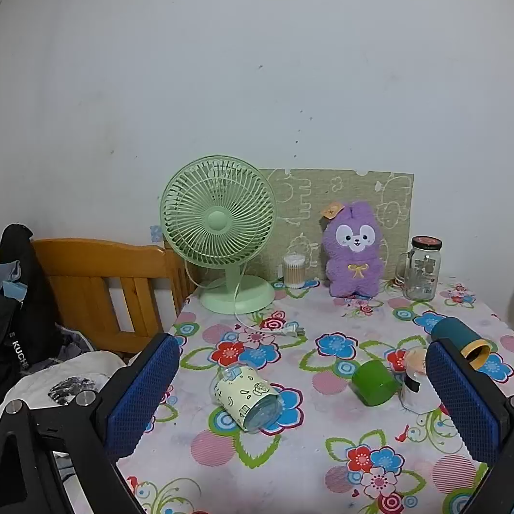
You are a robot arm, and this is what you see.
Suppose I mirror this picture across its vertical axis. Would the purple plush toy at column 352, row 236 then appear on the right or left?
=> Left
Suppose this picture is shown in an ordinary, unmirrored preview. Does the purple plush toy at column 352, row 236 appear on the left or right side of the green desk fan at column 218, row 205?
=> Right
